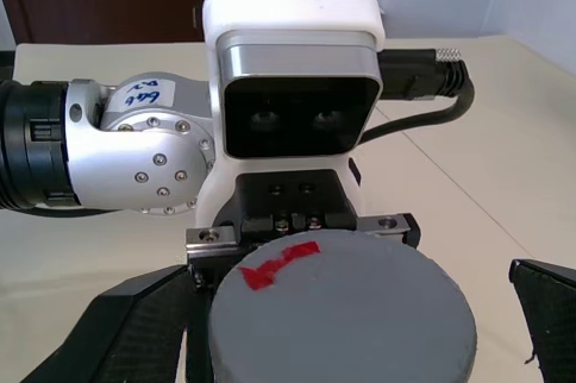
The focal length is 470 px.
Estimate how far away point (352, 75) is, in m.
0.116
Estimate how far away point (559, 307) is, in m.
0.085
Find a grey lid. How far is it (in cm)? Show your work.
Pixel: (345, 358)
Opposite edges: (211, 343), (475, 343)
Apparent size = 475 − 211 = 264 px
Real size ≈ 4.2 cm
Depth = focal length × real size ÷ apparent size = 470 × 4.2 ÷ 264 = 7.5 cm
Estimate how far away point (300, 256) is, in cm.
8.8
